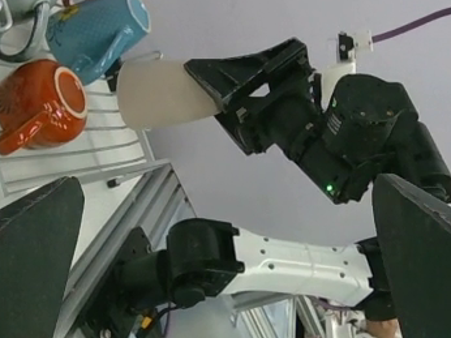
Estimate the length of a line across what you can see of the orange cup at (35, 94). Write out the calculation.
Real size ≈ 7.7 cm
Edges: (30, 61), (44, 146)
Size in pixels = sqrt((44 - 30)^2 + (146 - 61)^2) = 86 px
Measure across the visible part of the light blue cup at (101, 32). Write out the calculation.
Real size ≈ 8.0 cm
Edges: (76, 5), (122, 54)
Size in pixels = sqrt((122 - 76)^2 + (54 - 5)^2) = 67 px
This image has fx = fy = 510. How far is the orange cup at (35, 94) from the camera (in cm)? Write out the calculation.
Distance = focal length * real size / size in pixels = 510 * 7.7 / 86 = 45.7 cm
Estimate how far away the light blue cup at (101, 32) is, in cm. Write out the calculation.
Distance = focal length * real size / size in pixels = 510 * 8.0 / 67 = 60.9 cm
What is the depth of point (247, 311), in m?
1.010
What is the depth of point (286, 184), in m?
0.892
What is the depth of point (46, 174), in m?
0.558
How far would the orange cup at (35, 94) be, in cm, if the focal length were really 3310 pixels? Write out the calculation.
Distance = focal length * real size / size in pixels = 3310 * 7.7 / 86 = 296.4 cm
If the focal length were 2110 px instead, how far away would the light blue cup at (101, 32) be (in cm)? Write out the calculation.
Distance = focal length * real size / size in pixels = 2110 * 8.0 / 67 = 251.9 cm
